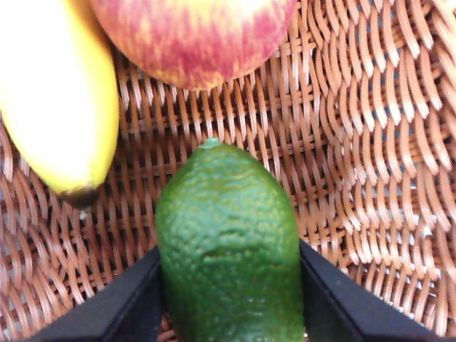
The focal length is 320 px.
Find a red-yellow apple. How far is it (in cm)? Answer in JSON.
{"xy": [192, 44], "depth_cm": 9.6}
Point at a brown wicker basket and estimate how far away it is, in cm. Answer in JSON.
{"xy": [347, 114], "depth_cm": 14.2}
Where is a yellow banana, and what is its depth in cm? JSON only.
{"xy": [59, 100], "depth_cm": 10.7}
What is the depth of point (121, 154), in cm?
15.0
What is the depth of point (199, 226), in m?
0.09
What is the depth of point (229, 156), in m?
0.10
